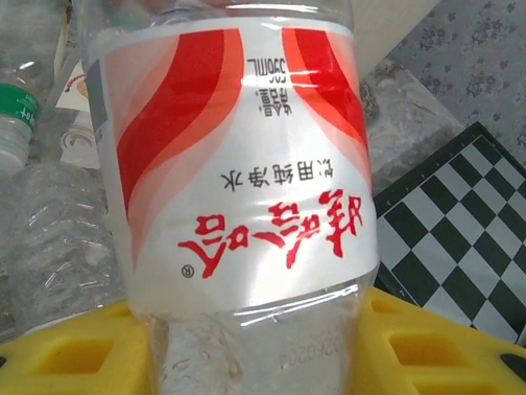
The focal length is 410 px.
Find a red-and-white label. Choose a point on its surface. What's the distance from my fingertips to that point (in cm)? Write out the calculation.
Where the fingertips would meet: pixel (247, 314), depth ≈ 9.3 cm
Red-and-white label: pixel (231, 123), depth ≈ 6.6 cm
Forward = object depth − fingertip depth = 6.6 − 9.3 = -2.7 cm
Right of the fingertips ≈ -0.3 cm
Down from the fingertips ≈ -4.1 cm
Total distance = √(forward² + right² + down²) = √((-2.7)² + (-0.3)² + (-4.1)²) = 4.9 cm
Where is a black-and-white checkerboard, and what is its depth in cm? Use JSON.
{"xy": [474, 237], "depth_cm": 43.2}
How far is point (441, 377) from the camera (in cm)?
5.7
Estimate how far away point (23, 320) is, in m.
0.23
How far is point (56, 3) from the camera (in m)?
0.44
